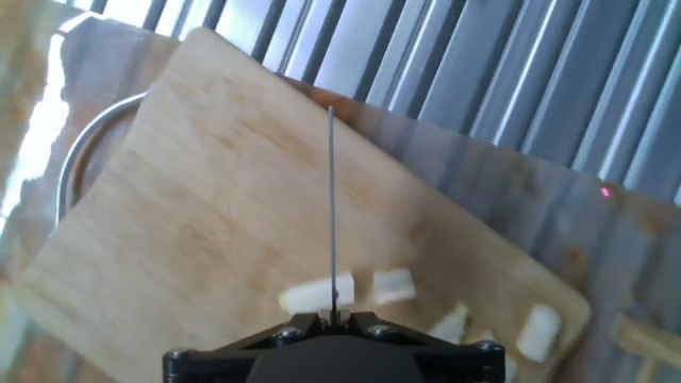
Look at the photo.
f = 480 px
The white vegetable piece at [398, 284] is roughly 2.6 centimeters across.
